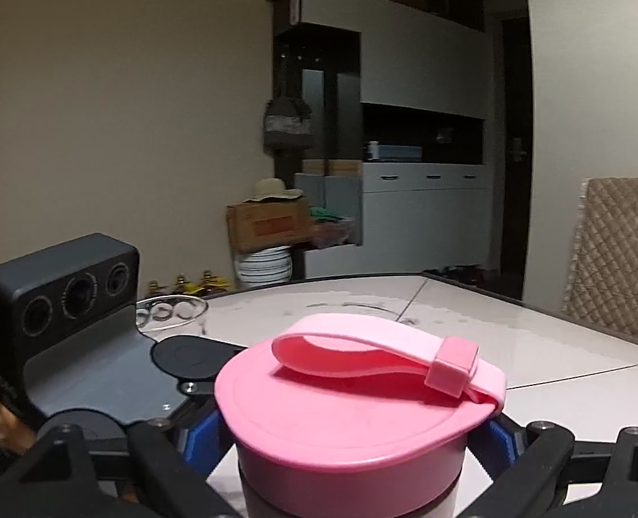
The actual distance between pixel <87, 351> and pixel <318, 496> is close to 5.6 inches.
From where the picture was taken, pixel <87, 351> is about 7.1 inches away.
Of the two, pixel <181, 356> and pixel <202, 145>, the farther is pixel <202, 145>.
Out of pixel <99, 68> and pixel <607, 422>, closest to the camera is pixel <607, 422>.
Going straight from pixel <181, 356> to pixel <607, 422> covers 13.4 inches.
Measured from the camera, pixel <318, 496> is 3.8 inches away.
